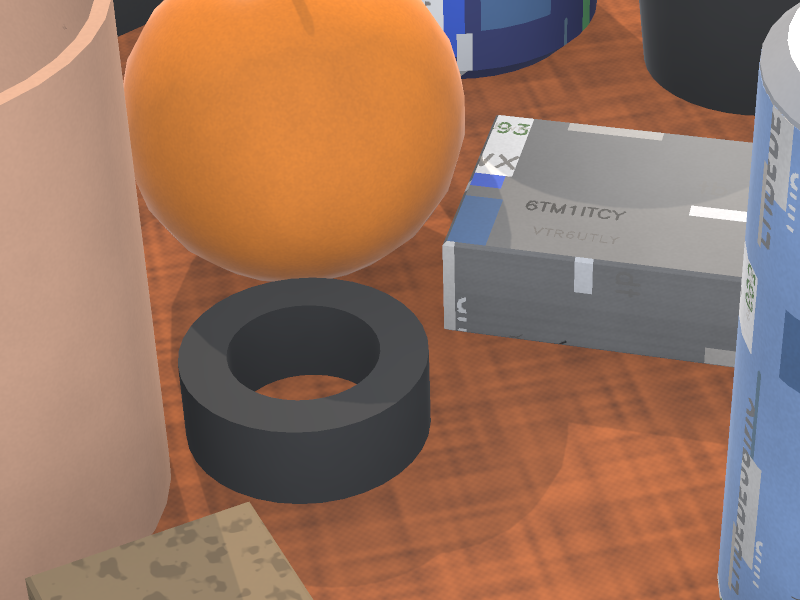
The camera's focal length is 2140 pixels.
Which is closest to the camera between the point at (198,381) and the point at (37,244)? The point at (37,244) is the nearer one.
depth from camera for the box at (601,240) It's 46.5cm away.
how far away is the point at (223,522) from the camera in this shot It's 37.8cm away.
Relative to the camera, is the point at (18,579) farther off than the point at (203,218)? (Y/N) N
Less than 31cm from the camera: is that where the point at (243,364) is? (Y/N) N
What depth would a depth sensor at the camera report for the point at (746,396)? The camera is 36.7cm from the point at (746,396).
Distance, the point at (243,364) to the point at (203,218)? Looks like 3.3cm.
